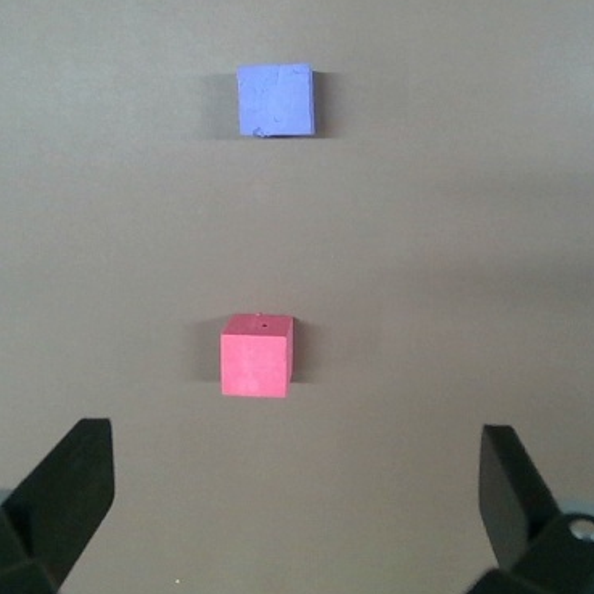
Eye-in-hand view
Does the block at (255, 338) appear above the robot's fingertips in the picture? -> Yes.
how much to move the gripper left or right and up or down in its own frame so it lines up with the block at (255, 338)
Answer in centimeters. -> Left: 6.4 cm, down: 7.6 cm.
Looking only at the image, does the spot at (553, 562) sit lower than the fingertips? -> Yes.
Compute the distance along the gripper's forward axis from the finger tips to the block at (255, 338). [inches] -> 15.5 in.
